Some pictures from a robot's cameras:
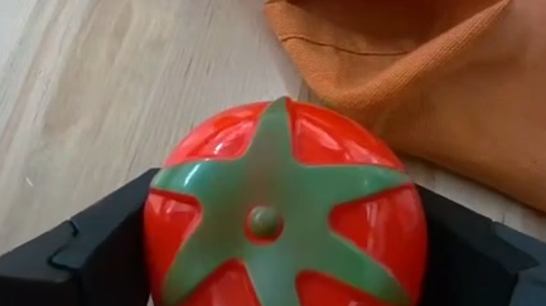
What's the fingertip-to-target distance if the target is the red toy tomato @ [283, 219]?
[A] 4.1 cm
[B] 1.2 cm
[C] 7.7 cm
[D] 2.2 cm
[A]
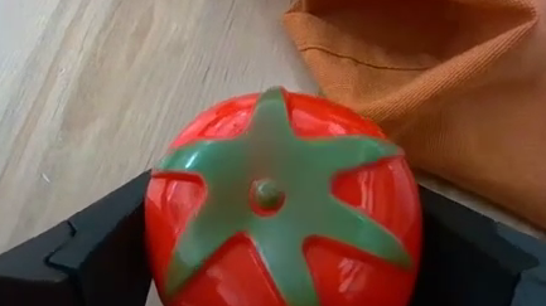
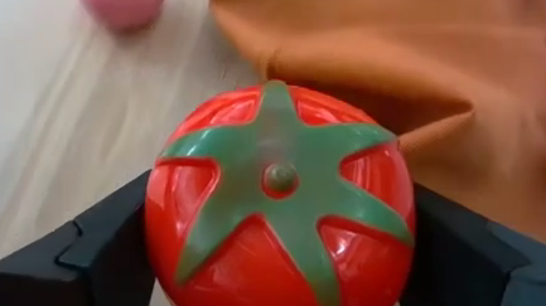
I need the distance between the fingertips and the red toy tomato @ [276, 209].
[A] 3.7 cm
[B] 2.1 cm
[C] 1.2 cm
[A]
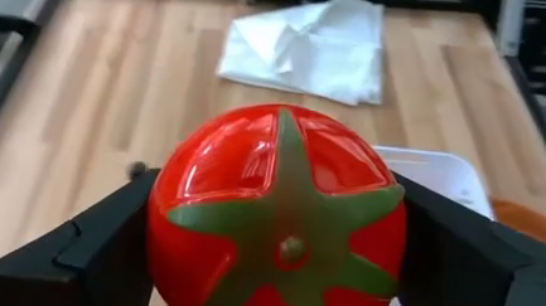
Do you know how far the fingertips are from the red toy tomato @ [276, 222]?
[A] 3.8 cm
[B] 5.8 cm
[A]
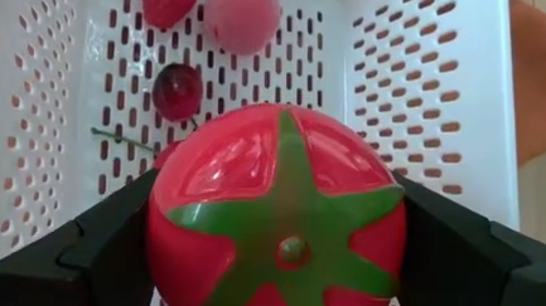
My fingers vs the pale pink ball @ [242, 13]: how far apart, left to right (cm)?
0.9 cm left
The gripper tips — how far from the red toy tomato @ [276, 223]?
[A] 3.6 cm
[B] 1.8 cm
[A]
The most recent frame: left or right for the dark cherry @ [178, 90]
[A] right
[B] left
[B]
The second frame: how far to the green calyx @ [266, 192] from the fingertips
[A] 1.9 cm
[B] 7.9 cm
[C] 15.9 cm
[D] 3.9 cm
[D]
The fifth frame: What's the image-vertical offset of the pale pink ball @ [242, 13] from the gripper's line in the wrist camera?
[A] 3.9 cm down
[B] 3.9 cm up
[B]
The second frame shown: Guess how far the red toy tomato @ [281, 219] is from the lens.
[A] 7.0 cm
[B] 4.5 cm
[A]
